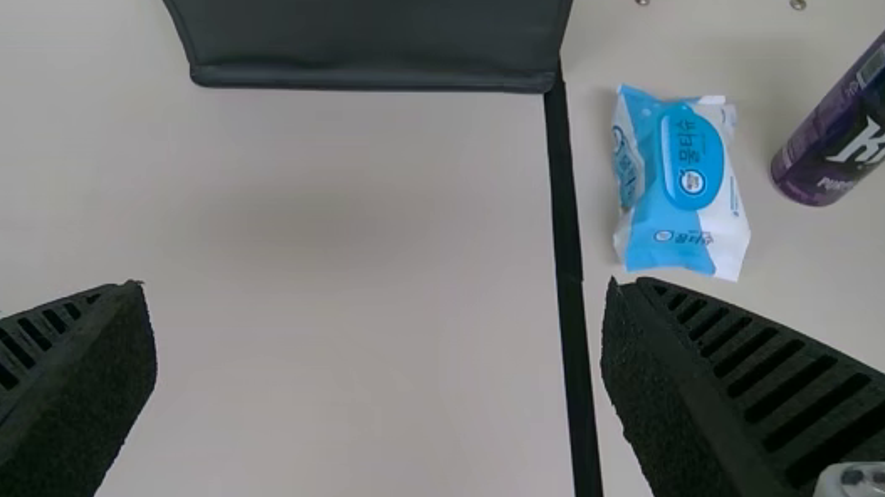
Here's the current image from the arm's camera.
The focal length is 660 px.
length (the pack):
12 cm
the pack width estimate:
8 cm
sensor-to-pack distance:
43 cm
